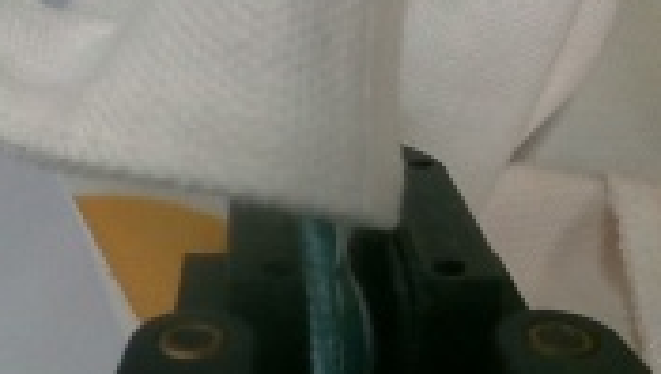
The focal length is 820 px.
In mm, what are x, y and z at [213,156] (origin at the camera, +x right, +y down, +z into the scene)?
(-8, -2, 58)

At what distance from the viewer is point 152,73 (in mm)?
59

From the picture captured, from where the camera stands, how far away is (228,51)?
0.184 feet

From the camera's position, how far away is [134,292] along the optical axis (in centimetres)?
9.4

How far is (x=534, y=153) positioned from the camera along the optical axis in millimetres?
143

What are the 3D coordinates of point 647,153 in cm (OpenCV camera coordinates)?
(5.4, -0.6, 14.5)

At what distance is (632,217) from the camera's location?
13.9 centimetres

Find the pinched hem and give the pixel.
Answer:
(315, 81)

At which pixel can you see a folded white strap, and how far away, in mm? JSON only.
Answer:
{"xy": [209, 85], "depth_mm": 57}

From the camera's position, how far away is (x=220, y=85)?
5.7cm

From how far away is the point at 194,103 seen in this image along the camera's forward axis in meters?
0.057

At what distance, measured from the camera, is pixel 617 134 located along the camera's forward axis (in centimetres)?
14.5
